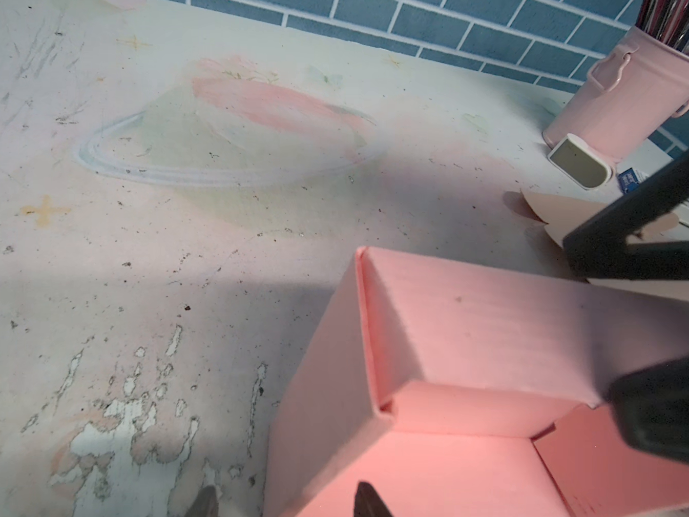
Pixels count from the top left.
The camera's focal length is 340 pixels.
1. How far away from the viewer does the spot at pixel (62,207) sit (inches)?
About 7.1 inches from the camera.
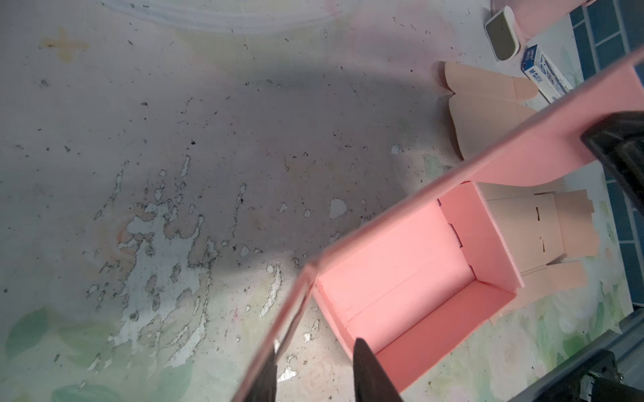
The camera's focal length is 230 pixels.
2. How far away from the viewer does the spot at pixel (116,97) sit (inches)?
About 6.6 inches from the camera.
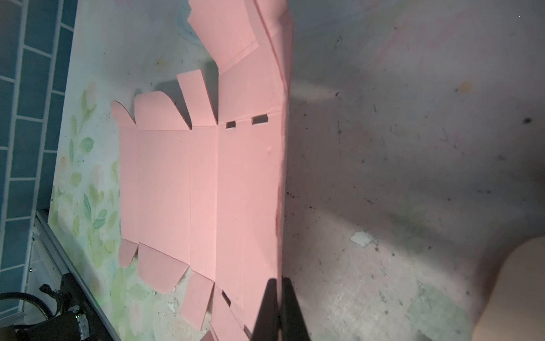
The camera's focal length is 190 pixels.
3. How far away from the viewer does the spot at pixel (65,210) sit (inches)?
About 15.1 inches from the camera.
